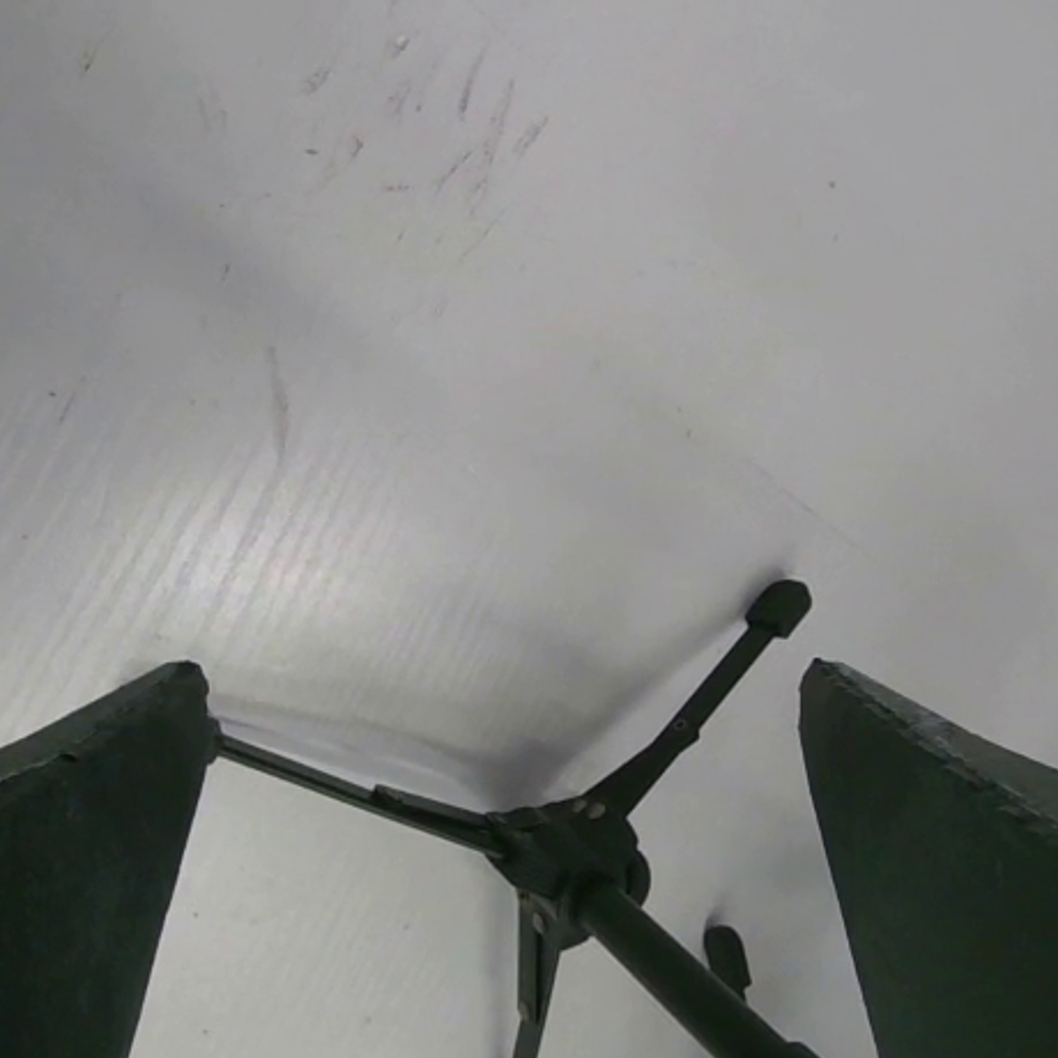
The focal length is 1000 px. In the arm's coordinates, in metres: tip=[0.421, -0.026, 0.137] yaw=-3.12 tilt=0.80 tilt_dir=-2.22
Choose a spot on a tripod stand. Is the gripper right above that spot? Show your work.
Tripod stand: pixel (564, 849)
Going straight down, the gripper lands at: (259, 530)
Gap right in the image ≈ 0.069 m
Gap up in the image ≈ -0.095 m
Image right, in the arm's axes = (cos(yaw), sin(yaw)) = (cos(-3.12), sin(-3.12)) = (-1.000, -0.022)
Image up, in the arm's axes = (-sin(yaw), cos(yaw)) = (0.022, -1.000)
Move = gap right × image right + gap up × image up = 0.069 × (-1.000, -0.022) + (-0.095) × (0.022, -1.000) = (-0.071, 0.093) m
Goal = tip + move = (0.421, -0.026) + (-0.071, 0.093) = (0.350, 0.067) m
Length of the move = √((-0.071)² + 0.093²) = 0.117 m
Lined up (within 0.02 m)? 0.117 ≥ 0.02, so no
